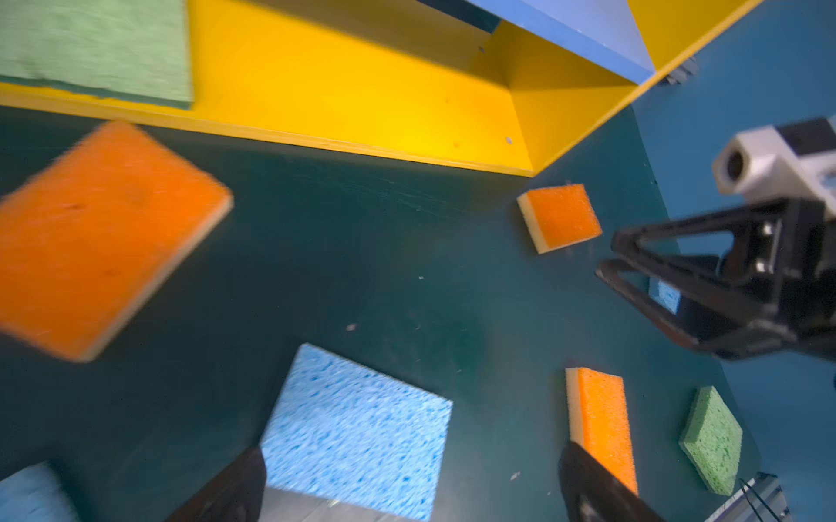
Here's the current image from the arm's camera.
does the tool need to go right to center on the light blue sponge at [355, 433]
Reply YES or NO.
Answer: NO
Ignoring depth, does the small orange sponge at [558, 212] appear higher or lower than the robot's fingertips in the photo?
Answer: Higher
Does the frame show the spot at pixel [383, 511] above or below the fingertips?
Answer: Below
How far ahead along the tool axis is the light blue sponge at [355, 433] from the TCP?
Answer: Approximately 7.0 cm
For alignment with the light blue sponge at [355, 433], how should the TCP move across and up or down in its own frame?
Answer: 3.6 cm to the left, then 8.1 cm down
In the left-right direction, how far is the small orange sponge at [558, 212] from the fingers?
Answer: 17.8 cm to the right
